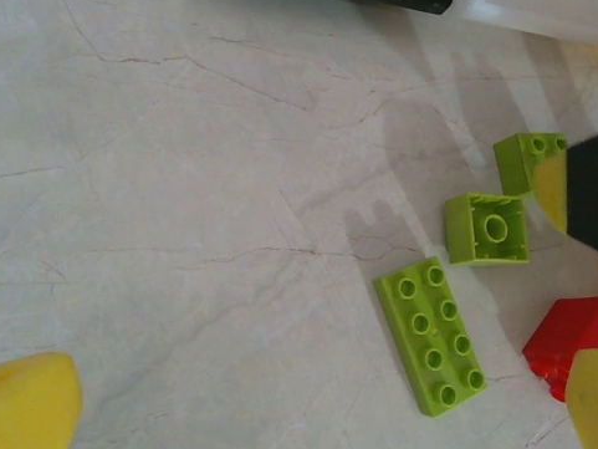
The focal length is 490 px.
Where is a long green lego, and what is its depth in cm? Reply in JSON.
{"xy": [522, 151], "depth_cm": 24.9}
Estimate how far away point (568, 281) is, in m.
0.262
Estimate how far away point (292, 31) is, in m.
0.239
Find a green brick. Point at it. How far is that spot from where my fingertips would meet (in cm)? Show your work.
Where the fingertips would meet: pixel (322, 377), depth ≈ 9.3 cm
Green brick: pixel (415, 296), depth ≈ 21.6 cm
Forward = object depth - fingertip depth = 21.6 - 9.3 = 12.3 cm
Right of the fingertips ≈ 4.2 cm
Down from the fingertips ≈ 1.0 cm
Total distance = √(forward² + right² + down²) = √(12.3² + 4.2² + 1.0²) = 13.0 cm
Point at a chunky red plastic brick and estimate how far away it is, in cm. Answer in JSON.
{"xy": [583, 322], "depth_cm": 22.5}
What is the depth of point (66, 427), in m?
0.089
